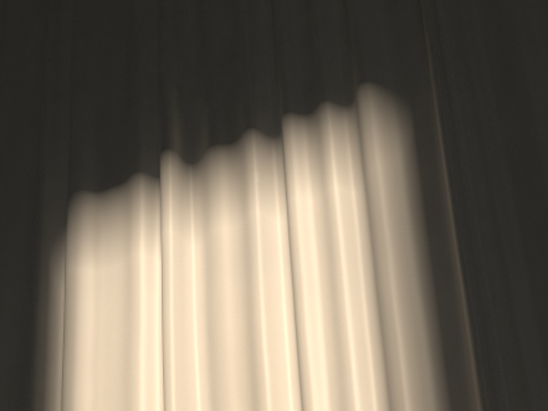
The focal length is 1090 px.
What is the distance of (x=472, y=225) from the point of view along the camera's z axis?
450cm

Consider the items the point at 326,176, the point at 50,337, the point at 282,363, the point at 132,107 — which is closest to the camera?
the point at 282,363

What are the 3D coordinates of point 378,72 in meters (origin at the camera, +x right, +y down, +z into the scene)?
(0.46, -0.58, 5.09)

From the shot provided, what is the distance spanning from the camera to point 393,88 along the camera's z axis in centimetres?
504

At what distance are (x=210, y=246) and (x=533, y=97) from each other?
1.53m

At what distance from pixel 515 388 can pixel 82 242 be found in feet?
7.72

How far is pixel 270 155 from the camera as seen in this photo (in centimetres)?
522

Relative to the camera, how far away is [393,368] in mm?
4283

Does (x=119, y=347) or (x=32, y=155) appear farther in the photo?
(x=32, y=155)

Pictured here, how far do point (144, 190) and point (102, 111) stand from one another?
66cm

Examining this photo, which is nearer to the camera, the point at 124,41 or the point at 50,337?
the point at 50,337

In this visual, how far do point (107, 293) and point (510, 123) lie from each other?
2.01 metres

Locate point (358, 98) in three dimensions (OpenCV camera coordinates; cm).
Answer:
(37, -46, 505)

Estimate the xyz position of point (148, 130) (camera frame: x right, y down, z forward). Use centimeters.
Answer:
(-64, -38, 564)

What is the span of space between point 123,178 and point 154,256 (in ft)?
1.71

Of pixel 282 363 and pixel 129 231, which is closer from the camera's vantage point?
pixel 282 363

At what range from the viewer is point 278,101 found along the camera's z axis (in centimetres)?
536

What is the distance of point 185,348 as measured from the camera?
15.9ft

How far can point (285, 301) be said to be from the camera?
15.8 ft

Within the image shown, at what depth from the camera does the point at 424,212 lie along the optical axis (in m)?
4.65

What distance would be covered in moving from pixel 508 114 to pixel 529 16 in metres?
0.46

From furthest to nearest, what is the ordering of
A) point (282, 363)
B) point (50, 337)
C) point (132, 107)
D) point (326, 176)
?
point (132, 107) > point (50, 337) > point (326, 176) > point (282, 363)

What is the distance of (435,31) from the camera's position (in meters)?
4.97
